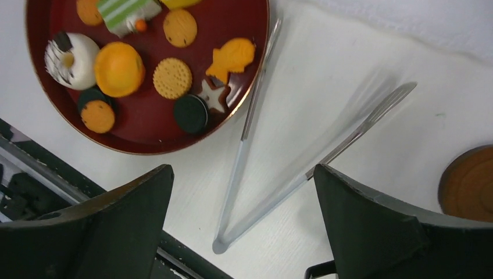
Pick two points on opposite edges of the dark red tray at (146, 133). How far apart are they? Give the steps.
True size ~ 27.4 cm
Edges: (39, 77), (255, 77)
Apparent size = 255 - 39 = 216 px
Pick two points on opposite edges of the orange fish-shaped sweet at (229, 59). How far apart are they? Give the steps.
True size ~ 6.2 cm
Edges: (208, 75), (252, 43)
Apparent size = sqrt((252 - 208)**2 + (75 - 43)**2) = 54 px
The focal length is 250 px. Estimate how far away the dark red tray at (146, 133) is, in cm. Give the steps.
Distance from the camera = focal length * true size / apparent size = 250 * 27.4 / 216 = 31.7 cm
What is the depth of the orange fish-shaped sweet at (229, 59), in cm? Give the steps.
Distance from the camera = focal length * true size / apparent size = 250 * 6.2 / 54 = 28.7 cm
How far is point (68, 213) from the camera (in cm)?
7.7
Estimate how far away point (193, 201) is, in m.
0.329
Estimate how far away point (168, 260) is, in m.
0.352
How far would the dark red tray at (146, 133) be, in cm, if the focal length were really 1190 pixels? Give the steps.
Distance from the camera = focal length * true size / apparent size = 1190 * 27.4 / 216 = 151.0 cm
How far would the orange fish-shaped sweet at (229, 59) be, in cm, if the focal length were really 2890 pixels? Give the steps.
Distance from the camera = focal length * true size / apparent size = 2890 * 6.2 / 54 = 331.8 cm
